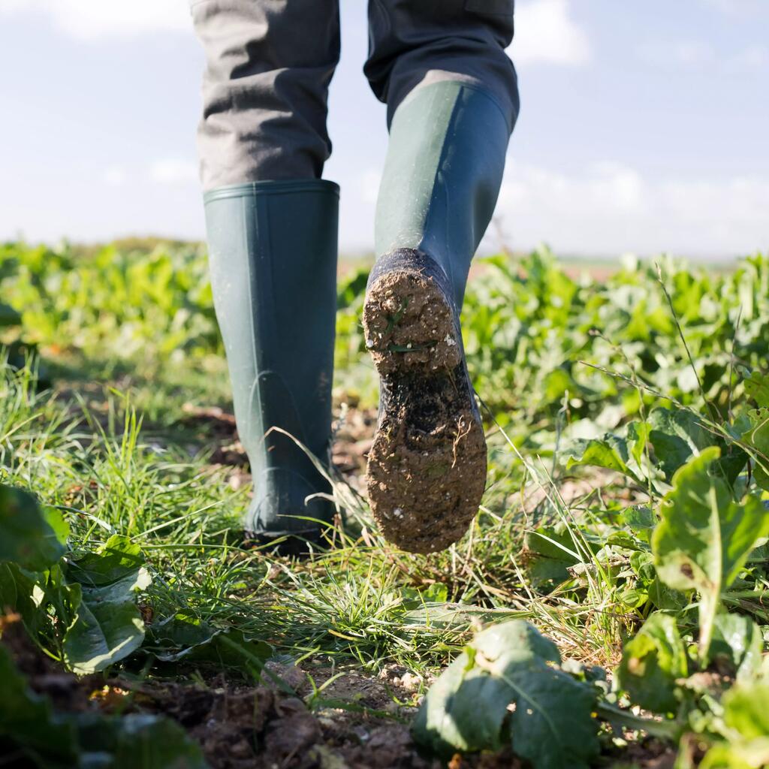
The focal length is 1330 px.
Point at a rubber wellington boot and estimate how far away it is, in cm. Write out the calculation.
Position in the image: (428, 312)
Edges: (417, 550), (444, 85)
Apparent size = √((444 − 417)² + (550 − 85)²) = 466 px
Physical size ≈ 43.7 cm
Distance = focal length × physical size ÷ apparent size = 1330 × 43.7 ÷ 466 = 124.7 cm
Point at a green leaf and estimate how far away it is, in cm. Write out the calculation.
Position in the image: (104, 606)
Edges: (91, 672), (120, 537)
Apparent size = √((120 − 91)² + (672 − 537)²) = 138 px
Physical size ≈ 11.7 cm
Distance = focal length × physical size ÷ apparent size = 1330 × 11.7 ÷ 138 = 112.8 cm
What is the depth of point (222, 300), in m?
1.507
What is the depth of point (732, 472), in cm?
124.3
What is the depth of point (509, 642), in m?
1.005
